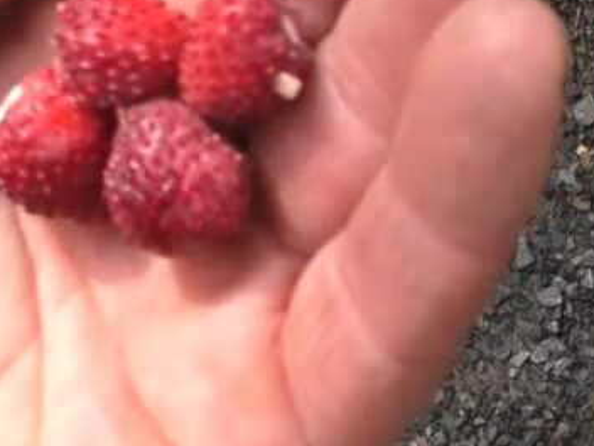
Estimate depth: the red strawberry @ (x=48, y=149).
A: 0.243 m B: 0.139 m C: 0.427 m D: 0.079 m
-> A
What's the depth of the cluster of strawberries in this frame?
A: 0.250 m B: 0.114 m
-> A
